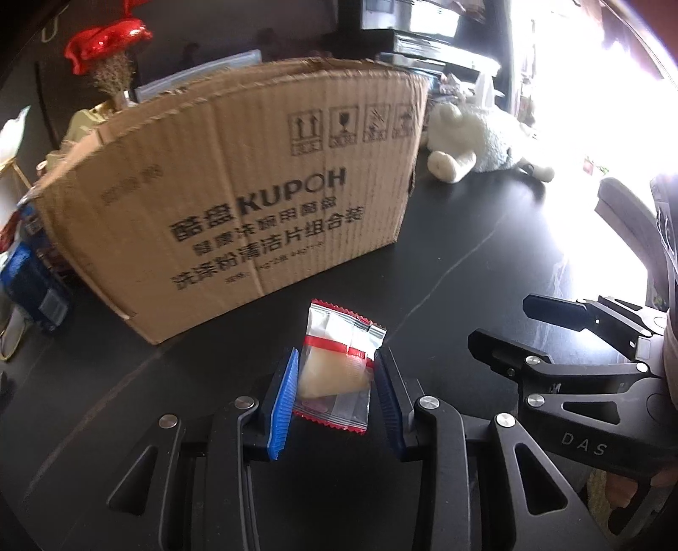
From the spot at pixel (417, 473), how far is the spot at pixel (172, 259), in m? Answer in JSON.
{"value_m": 0.194}
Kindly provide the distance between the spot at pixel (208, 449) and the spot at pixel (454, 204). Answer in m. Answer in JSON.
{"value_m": 0.329}
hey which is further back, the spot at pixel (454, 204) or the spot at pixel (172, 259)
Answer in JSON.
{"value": "spot at pixel (454, 204)"}
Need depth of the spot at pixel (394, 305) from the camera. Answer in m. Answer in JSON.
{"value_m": 0.200}
